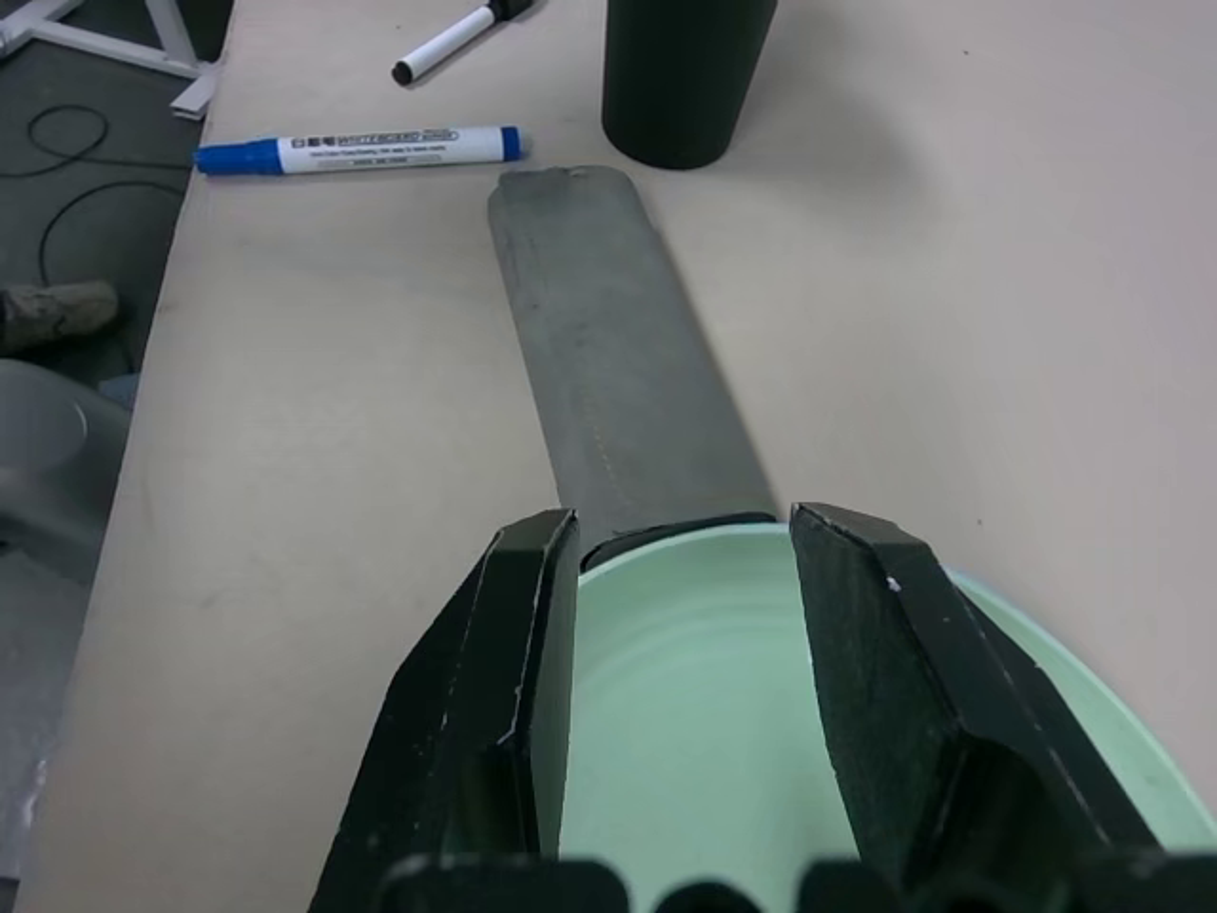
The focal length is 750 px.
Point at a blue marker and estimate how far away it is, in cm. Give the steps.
Location: (470, 143)
Opposite edges: (194, 161), (521, 142)
Size in pixels = √((521 - 194)² + (161 - 142)²) = 328 px
Real size ≈ 11.3 cm
Depth = focal length · real size / size in pixels = 750 · 11.3 / 328 = 25.8 cm
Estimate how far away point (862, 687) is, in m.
0.077
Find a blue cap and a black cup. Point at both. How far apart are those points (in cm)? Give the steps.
Blue cap: at (255, 156), depth ≈ 25.7 cm
Black cup: at (681, 58), depth ≈ 25.2 cm
Gap across the image ≈ 15.1 cm
Depth gap = 25.7 - 25.2 = 0.5 cm
Distance = √(gap across the image² + depth gap²) = √(15.1² + 0.5²) = 15.1 cm
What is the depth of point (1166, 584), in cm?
21.5
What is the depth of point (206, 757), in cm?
16.4
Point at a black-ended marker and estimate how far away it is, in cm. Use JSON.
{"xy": [470, 29], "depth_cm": 31.4}
